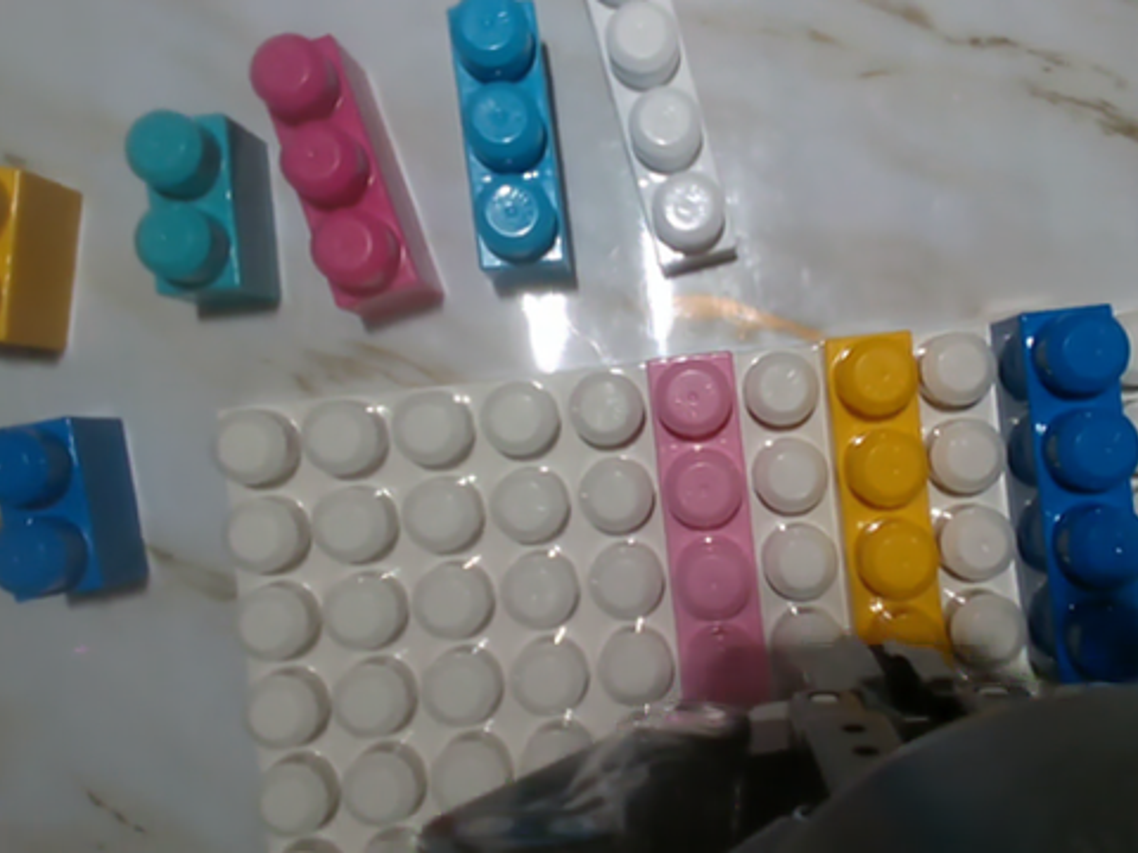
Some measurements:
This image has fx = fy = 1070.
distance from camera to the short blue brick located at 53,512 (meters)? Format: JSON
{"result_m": 0.382}

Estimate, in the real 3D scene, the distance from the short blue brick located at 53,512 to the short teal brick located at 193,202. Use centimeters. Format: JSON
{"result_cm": 12.1}

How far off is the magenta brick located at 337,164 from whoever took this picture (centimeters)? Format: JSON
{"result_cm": 36.6}

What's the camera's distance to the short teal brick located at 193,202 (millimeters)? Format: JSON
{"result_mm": 384}

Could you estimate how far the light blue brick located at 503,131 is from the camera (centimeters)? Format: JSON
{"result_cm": 36.6}

